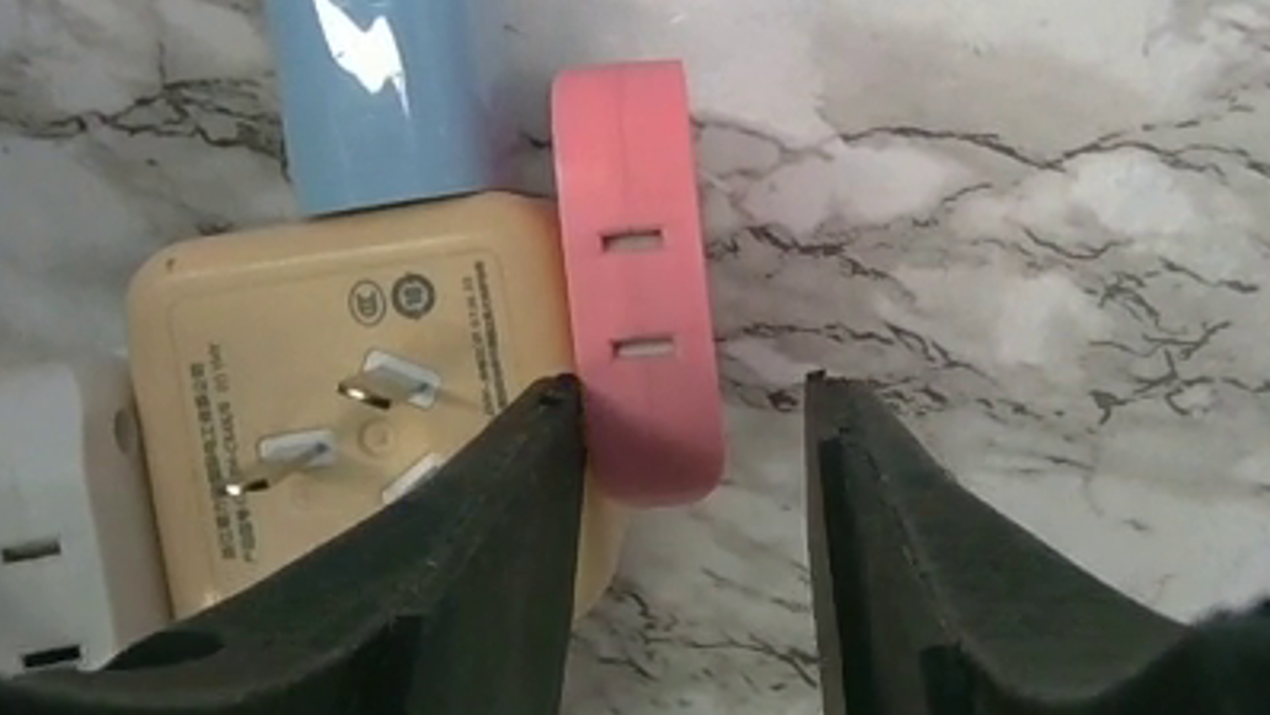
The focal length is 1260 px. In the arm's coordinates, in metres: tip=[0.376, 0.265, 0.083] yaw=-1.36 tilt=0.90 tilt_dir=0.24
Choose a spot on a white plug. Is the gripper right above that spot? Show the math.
White plug: pixel (49, 493)
Where the gripper would land: (701, 408)
Error right in the image ≈ -0.076 m
Error up in the image ≈ -0.008 m
Image right, in the arm's axes = (cos(yaw), sin(yaw)) = (cos(-1.36), sin(-1.36)) = (0.209, -0.978)
Image up, in the arm's axes = (-sin(yaw), cos(yaw)) = (0.978, 0.209)
Move = error right × image right + error up × image up = -0.076 × (0.209, -0.978) + (-0.008) × (0.978, 0.209) = (-0.024, 0.073) m
Target = tip + move = (0.376, 0.265) + (-0.024, 0.073) = (0.352, 0.338) m
Length of the move = √((-0.024)² + 0.073²) = 0.077 m
Lined up (within 0.02 m)? 0.077 ≥ 0.02, so no
